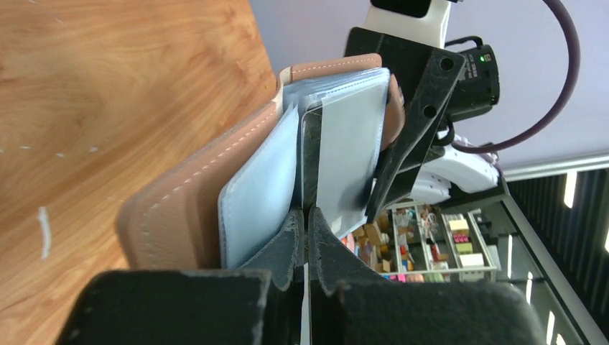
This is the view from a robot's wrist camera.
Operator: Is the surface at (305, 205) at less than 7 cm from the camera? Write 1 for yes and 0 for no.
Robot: 0
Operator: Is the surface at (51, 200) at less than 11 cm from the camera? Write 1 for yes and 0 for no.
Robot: 0
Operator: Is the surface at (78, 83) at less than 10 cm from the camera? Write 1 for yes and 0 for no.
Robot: 0
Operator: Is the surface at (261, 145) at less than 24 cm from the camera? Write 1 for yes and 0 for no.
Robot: 1
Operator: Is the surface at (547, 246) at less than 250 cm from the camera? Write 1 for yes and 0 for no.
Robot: 0
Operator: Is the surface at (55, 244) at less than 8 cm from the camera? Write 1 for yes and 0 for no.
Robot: 0
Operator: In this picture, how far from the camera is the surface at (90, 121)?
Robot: Roughly 24.5 cm.
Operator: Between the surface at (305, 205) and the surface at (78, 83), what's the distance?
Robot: Roughly 22.2 cm.
